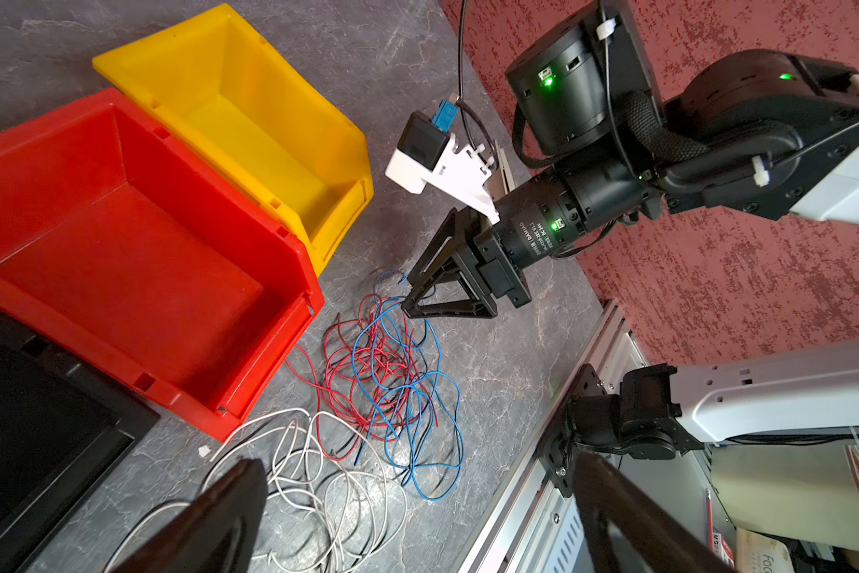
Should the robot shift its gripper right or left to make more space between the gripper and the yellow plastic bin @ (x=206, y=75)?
Right
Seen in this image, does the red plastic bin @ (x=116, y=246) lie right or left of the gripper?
Left
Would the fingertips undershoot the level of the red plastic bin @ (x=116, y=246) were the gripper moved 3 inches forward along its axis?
Yes
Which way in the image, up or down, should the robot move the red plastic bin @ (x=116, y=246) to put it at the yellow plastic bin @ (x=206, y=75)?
Up
